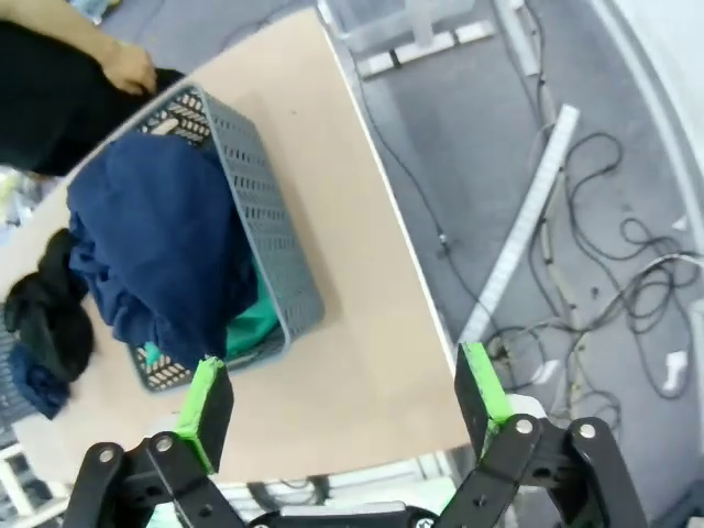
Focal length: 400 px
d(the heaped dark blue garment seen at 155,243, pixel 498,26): 1.387 meters
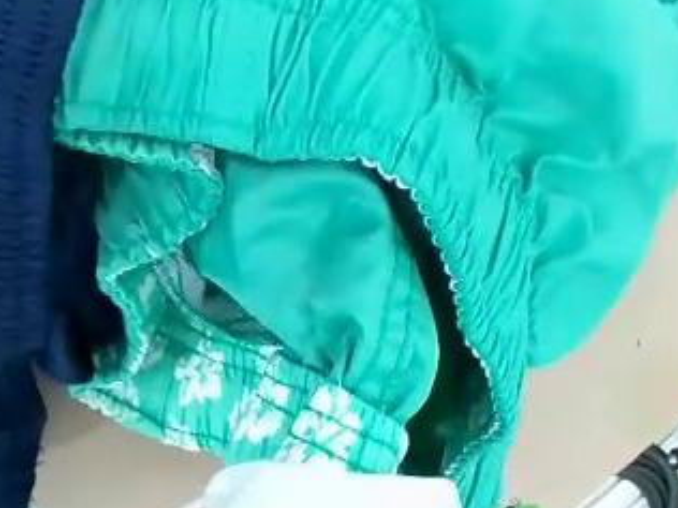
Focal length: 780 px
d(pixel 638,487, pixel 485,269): 0.435 meters
